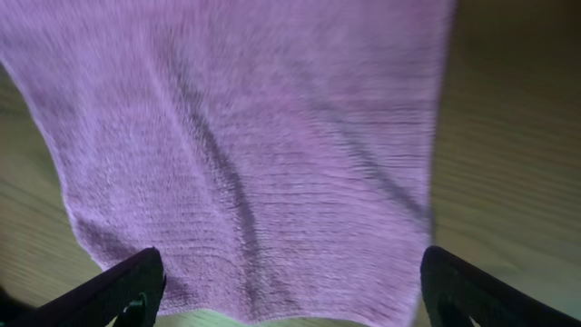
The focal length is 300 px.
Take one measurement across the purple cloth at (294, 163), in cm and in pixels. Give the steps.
Physical span ≈ 29.3 cm
Edge pixels: (55, 163), (428, 163)
Span in the image = 428 - 55 = 373 px
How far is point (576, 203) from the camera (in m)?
0.185
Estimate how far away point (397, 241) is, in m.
0.210
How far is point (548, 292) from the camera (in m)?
0.201
